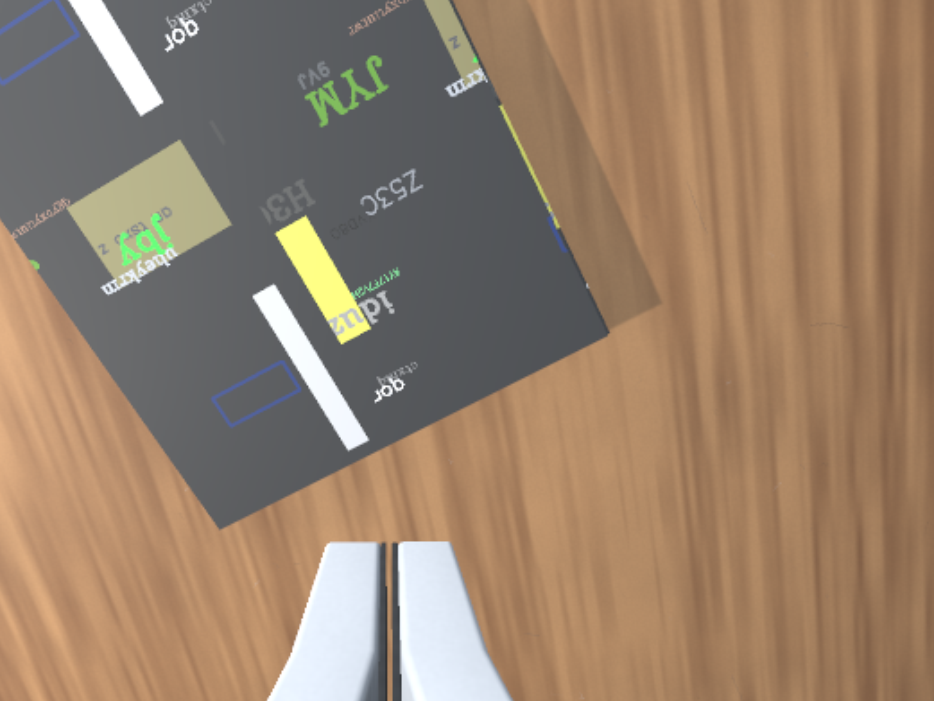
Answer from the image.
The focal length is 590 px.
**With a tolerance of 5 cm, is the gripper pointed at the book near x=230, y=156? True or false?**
False.

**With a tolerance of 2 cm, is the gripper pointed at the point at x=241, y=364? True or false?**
False.

